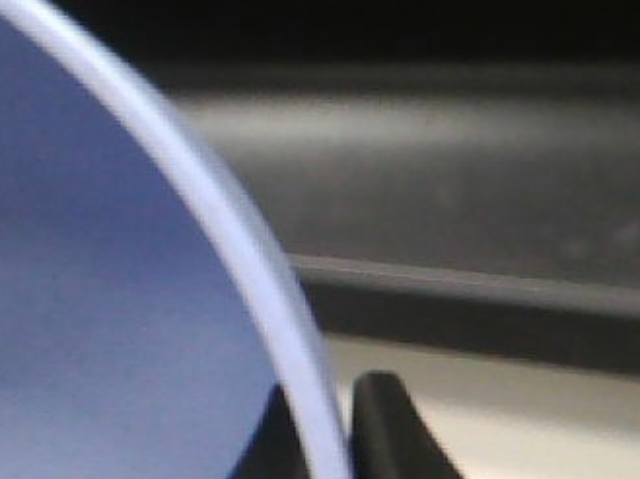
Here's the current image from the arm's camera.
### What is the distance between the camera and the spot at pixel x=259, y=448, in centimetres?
The depth is 9.6 centimetres.

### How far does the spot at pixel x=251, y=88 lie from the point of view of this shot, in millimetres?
414 millimetres from the camera.

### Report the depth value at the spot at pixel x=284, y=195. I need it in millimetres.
That's 377 millimetres.

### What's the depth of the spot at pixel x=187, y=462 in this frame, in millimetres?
Somewhere near 144 millimetres.

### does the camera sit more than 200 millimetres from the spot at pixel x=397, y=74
yes

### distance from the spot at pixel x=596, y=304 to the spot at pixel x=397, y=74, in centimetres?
~13.0 centimetres

